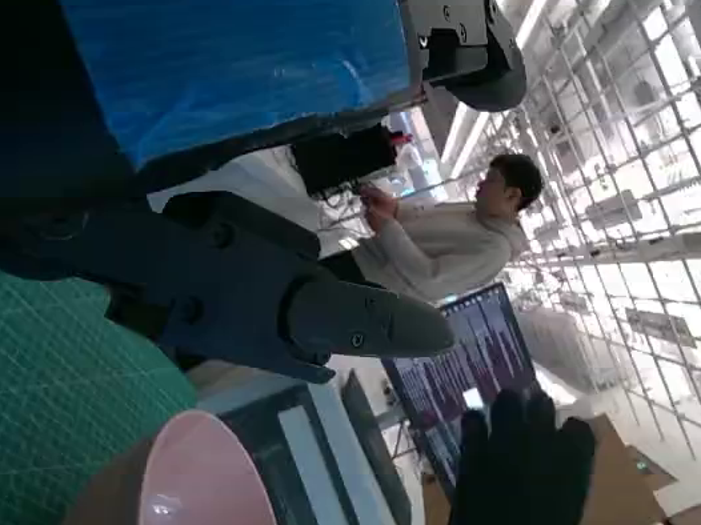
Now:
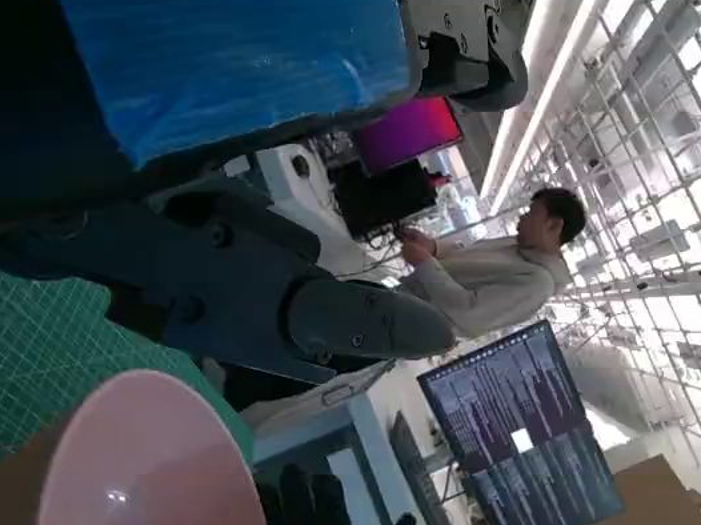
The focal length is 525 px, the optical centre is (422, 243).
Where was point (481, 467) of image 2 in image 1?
[432, 424]
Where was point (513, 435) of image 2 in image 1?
[465, 394]
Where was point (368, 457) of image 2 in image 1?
[320, 417]
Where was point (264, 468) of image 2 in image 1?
hidden
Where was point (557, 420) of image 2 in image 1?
[508, 380]
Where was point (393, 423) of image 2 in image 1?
[346, 380]
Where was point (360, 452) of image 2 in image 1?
[312, 411]
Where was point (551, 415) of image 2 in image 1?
[502, 375]
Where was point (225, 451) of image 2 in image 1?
moved
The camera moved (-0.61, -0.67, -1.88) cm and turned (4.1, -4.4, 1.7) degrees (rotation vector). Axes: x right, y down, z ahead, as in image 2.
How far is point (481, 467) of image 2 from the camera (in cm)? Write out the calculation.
In image 1: (432, 424)
Lens distortion: small
Without the rotation = (432, 424) rotated by (-4.1, 4.4, -1.7) degrees = (479, 467)
Parallax in x = 479 - 481 = -2 px, too small to triangulate
Depth ~ 119.9 cm
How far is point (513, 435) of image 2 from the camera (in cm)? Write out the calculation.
In image 1: (465, 394)
Lens distortion: small
Without the rotation = (465, 394) rotated by (-4.1, 4.4, -1.7) degrees = (513, 435)
Parallax in x = 513 - 513 = 0 px, too small to triangulate
Depth ~ 120.6 cm
